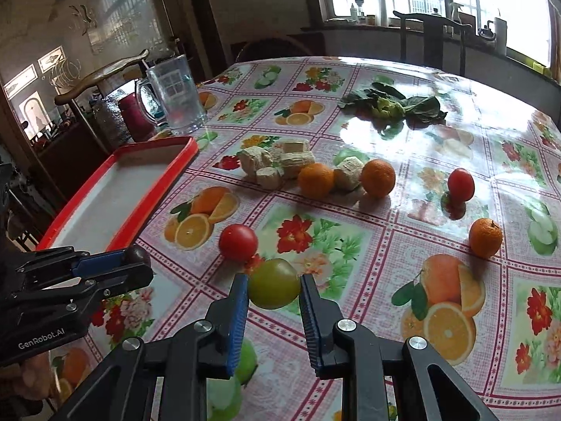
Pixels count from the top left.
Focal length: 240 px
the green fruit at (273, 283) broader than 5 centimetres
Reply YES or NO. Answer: NO.
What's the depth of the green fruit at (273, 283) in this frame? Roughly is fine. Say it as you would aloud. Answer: Eleven centimetres.
